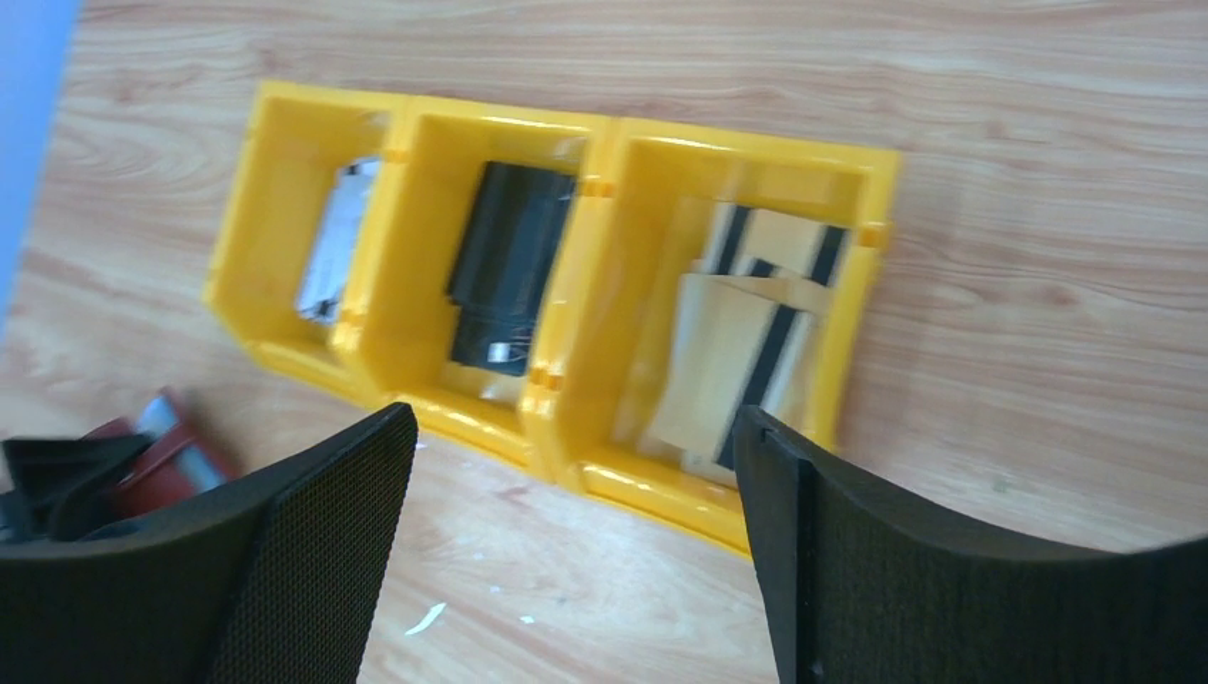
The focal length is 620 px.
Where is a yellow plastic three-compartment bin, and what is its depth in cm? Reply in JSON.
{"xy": [655, 170], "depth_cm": 29.3}
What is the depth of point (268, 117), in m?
0.365
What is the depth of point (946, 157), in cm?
29.1
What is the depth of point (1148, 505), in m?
0.249
